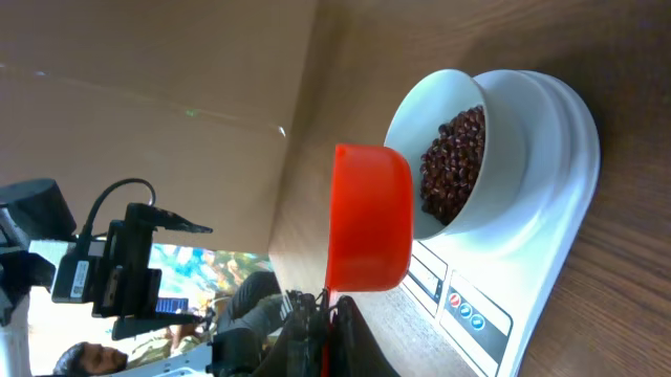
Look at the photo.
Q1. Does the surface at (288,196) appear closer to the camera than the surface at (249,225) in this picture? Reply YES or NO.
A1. YES

